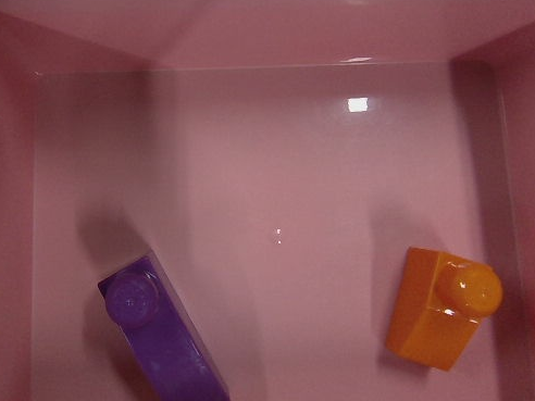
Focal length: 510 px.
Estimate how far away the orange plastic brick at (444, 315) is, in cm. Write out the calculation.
Physical size: about 6.6 cm
Opposite edges: (431, 368), (459, 256)
Apparent size = sqrt((459 - 431)^2 + (368 - 256)^2) = 115 px
Distance = focal length * physical size / apparent size = 510 * 6.6 / 115 = 29.3 cm
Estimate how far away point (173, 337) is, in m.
0.271
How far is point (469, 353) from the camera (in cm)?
30.6
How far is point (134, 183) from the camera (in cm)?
32.1
